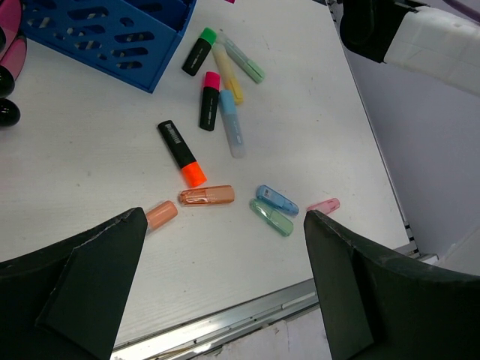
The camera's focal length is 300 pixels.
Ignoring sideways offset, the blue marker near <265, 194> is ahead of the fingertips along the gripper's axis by 20.8 cm.
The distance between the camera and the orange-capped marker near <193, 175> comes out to 42.1 cm.
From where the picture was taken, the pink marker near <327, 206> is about 54.9 cm away.
